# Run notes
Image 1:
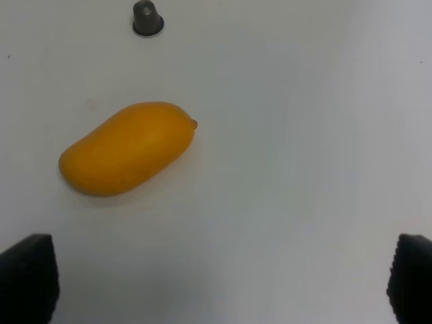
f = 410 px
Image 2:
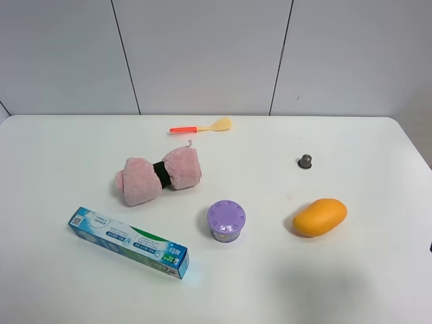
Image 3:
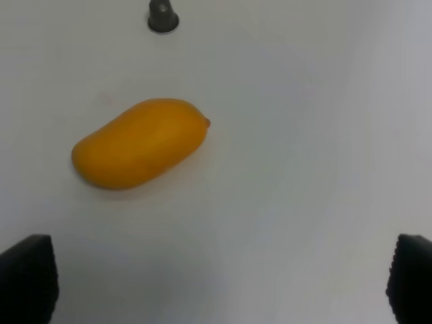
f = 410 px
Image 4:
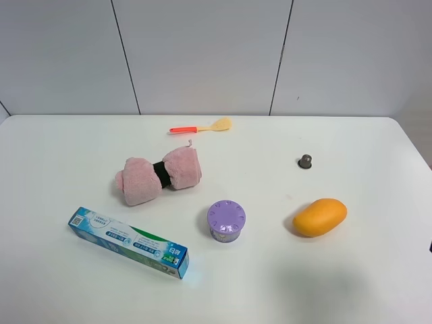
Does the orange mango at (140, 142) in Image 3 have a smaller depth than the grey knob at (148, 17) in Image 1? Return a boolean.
True
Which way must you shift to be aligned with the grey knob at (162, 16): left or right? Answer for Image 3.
left
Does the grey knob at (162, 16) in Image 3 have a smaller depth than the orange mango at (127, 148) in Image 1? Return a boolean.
False
